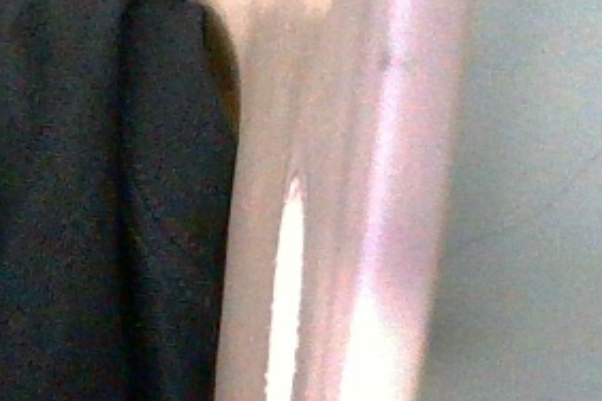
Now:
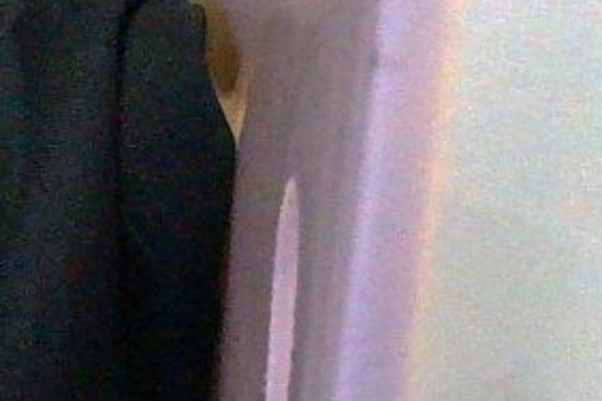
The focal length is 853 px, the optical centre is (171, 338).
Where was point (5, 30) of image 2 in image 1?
[5, 20]
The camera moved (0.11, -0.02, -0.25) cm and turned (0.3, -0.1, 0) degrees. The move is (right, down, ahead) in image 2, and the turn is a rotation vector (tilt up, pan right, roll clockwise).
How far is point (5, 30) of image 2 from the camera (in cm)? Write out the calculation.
Match in image 1: (5, 20)
Lens distortion: small
Without the rotation = (5, 20) rotated by (-0.3, 0.1, 0) degrees = (7, 25)
Parallax in y = 25 - 30 = -5 px, too small to triangulate
Estimated depth: about 17.5 cm
